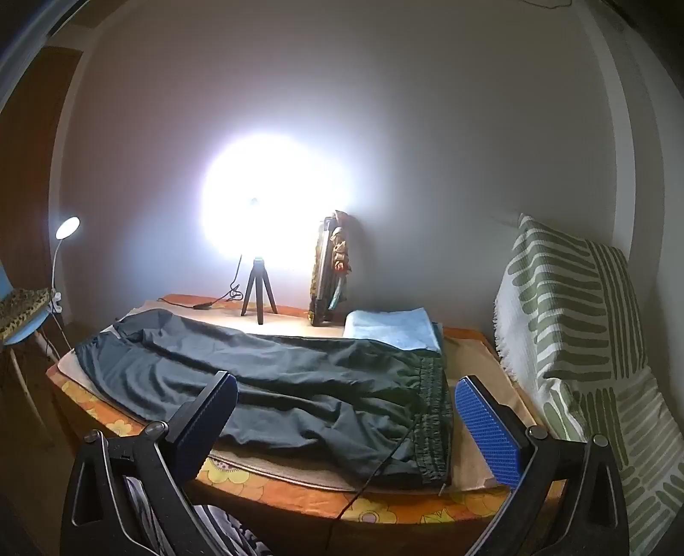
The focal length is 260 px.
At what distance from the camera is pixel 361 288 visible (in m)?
0.843

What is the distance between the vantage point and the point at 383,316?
761mm

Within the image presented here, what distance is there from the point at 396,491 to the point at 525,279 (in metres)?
0.659

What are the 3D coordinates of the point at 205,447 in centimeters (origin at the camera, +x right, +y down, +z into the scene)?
(-5.3, 5.9, 7.8)

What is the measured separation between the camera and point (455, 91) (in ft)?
1.917

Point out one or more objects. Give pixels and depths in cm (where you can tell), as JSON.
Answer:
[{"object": "folded light blue towel", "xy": [391, 327], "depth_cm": 68.5}, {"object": "orange flowered cover", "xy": [385, 509], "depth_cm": 25.2}, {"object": "elastic waistband", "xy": [434, 411], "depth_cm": 41.2}, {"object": "green-striped cushion", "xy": [577, 342]}, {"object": "small tripod", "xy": [259, 295], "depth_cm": 72.8}]

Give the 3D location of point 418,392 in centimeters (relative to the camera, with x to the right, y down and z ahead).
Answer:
(14.2, 18.8, 45.8)

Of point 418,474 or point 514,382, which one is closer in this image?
point 418,474

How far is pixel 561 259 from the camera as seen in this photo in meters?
0.563

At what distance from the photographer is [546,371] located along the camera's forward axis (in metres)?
0.459

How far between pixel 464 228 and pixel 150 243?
46.47 inches

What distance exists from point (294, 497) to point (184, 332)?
0.537 m

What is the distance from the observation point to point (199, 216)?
806mm

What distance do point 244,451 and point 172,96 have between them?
3.824ft

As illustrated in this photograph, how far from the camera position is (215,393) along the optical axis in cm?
9.2

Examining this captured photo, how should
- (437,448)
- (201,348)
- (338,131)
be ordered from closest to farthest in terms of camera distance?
1. (437,448)
2. (201,348)
3. (338,131)

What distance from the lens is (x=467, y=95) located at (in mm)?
583

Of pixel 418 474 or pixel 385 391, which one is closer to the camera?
pixel 418 474
